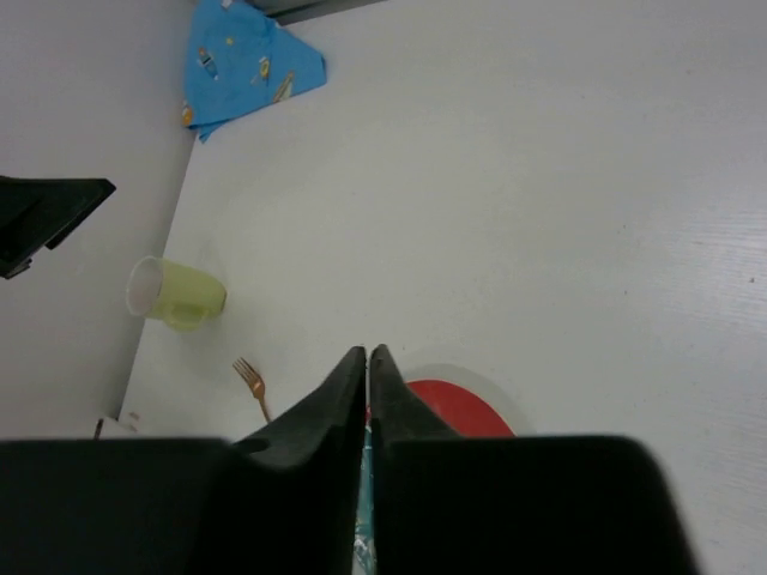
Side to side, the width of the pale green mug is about 8.3 centimeters.
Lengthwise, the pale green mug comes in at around 12.5 centimeters.
